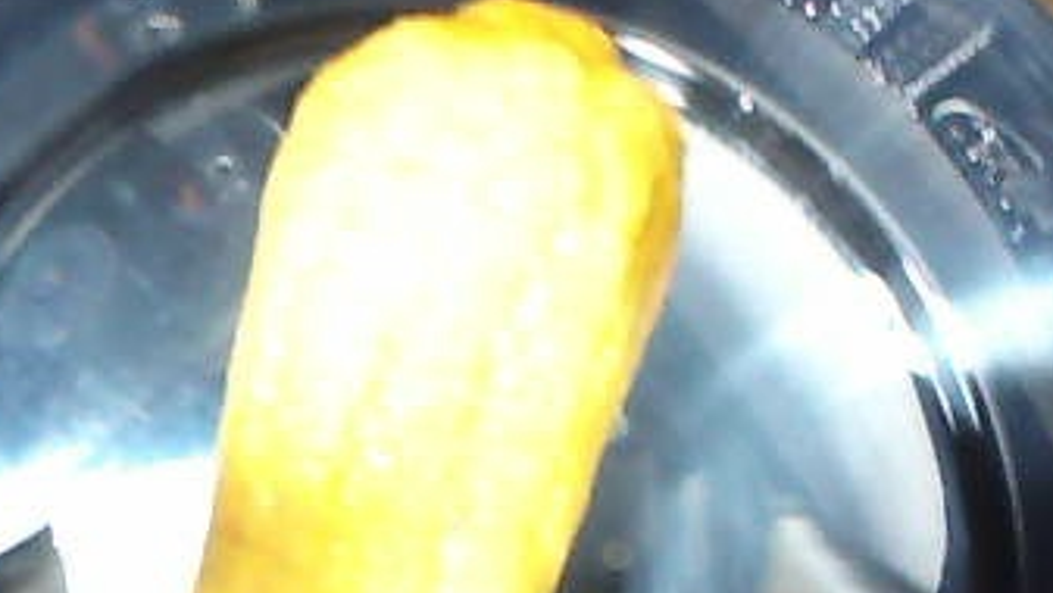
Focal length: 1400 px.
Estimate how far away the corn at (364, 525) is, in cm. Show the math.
Real size ~ 3.1 cm
Edge pixels: (215, 493), (563, 569)
Apparent size = sqrt((563 - 215)**2 + (569 - 493)**2) = 356 px
Distance = focal length * real size / apparent size = 1400 * 3.1 / 356 = 12.2 cm
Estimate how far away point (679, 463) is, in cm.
17.7
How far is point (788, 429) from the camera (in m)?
0.177
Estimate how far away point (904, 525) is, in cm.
17.4
